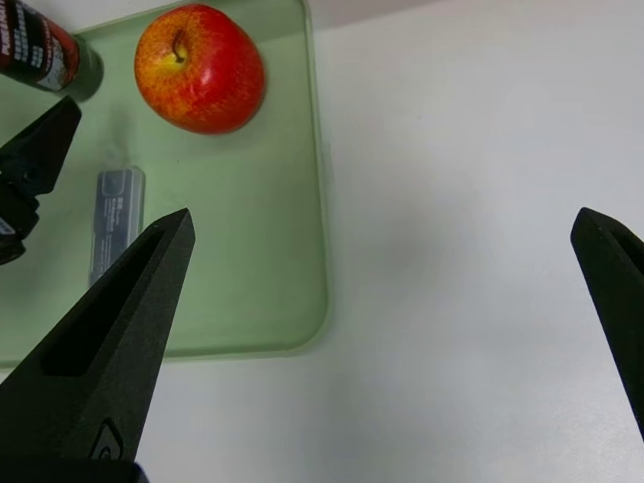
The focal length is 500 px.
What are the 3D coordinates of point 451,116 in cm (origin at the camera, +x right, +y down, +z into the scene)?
(8.5, -8.2, 32.3)

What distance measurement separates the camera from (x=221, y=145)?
0.370 metres

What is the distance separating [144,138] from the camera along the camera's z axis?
39.2 cm

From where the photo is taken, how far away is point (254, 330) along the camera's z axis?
343 millimetres

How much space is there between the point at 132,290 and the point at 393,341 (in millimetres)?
240

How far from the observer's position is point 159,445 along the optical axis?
13.93 inches

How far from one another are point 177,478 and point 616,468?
0.278 metres

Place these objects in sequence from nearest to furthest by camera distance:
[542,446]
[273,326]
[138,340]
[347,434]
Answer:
1. [138,340]
2. [542,446]
3. [347,434]
4. [273,326]

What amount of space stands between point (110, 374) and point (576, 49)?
12.96 inches

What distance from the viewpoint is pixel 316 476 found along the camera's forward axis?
317mm

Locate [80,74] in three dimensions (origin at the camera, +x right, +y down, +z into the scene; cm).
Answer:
(-18.9, -13.1, 39.6)

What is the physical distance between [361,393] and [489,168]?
0.165 m

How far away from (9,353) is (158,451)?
156mm

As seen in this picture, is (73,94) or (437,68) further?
(73,94)

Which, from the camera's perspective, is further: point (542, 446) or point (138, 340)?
point (542, 446)

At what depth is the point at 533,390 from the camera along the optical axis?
285 millimetres

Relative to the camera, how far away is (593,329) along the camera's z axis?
280 mm

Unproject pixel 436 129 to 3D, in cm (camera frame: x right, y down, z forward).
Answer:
(7.5, -7.4, 32.5)

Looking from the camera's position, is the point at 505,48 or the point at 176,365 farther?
the point at 176,365

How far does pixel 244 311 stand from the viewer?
0.347 m

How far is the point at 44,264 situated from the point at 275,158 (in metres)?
0.211

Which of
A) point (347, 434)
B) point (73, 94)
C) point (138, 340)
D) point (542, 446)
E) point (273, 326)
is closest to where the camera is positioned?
point (138, 340)

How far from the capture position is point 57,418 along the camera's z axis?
0.066 m
